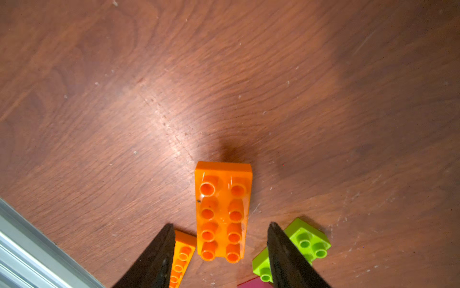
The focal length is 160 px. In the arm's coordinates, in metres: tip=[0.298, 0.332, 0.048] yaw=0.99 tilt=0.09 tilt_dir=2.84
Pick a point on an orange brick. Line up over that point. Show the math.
Orange brick: at (222, 199)
Where the gripper would land: (224, 229)
Offset right in the image ~ -0.001 m
Offset up in the image ~ 0.020 m
Image right, in the arm's axes = (cos(yaw), sin(yaw)) = (cos(0.99), sin(0.99)) = (0.549, 0.836)
Image up, in the arm's axes = (-sin(yaw), cos(yaw)) = (-0.836, 0.549)
Move = offset right * image right + offset up * image up = -0.001 * (0.549, 0.836) + 0.020 * (-0.836, 0.549) = (-0.017, 0.010) m
Target = tip + move = (0.298, 0.332) + (-0.017, 0.010) = (0.281, 0.342) m
Length of the move = sqrt((-0.017)**2 + 0.010**2) = 0.01972 m
Lined up before moving (within 0.02 m)? 0.01972 < 0.02, so yes
